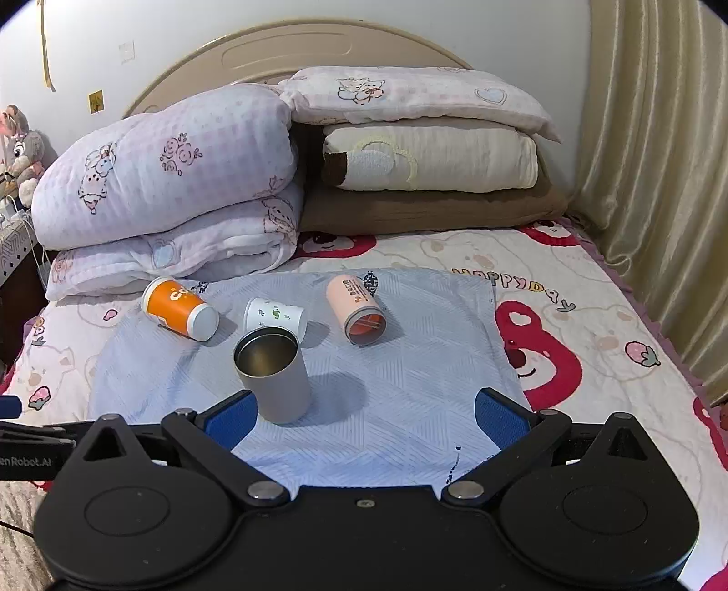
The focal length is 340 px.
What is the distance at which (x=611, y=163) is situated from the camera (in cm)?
84.8

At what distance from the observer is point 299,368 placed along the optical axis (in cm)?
35.1

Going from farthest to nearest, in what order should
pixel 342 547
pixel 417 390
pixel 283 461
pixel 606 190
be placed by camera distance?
pixel 606 190
pixel 417 390
pixel 283 461
pixel 342 547

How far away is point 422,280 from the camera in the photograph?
1.939 feet

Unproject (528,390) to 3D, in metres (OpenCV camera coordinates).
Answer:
(0.231, 0.105, 0.436)

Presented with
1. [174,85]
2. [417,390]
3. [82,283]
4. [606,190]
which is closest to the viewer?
[417,390]

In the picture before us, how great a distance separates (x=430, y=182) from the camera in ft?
2.182

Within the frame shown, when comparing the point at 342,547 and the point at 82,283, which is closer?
the point at 342,547

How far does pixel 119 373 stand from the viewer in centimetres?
44.5

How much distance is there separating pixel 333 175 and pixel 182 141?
1.012 feet

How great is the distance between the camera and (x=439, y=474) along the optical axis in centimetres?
34.6

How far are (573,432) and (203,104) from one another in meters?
0.701

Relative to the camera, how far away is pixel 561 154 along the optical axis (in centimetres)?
105.5

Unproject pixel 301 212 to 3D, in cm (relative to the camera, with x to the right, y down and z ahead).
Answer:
(-14.4, -23.3, 72.6)

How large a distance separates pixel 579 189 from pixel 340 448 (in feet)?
4.039

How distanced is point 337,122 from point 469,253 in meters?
0.391

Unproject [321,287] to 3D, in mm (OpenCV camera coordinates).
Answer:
(-78, -51, 590)

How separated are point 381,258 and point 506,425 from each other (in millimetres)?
602

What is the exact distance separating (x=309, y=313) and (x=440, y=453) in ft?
0.984

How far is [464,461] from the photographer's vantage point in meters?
0.347

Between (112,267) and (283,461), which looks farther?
(112,267)

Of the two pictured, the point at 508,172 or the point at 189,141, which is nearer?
the point at 189,141

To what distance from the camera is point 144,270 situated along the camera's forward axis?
1.927 ft
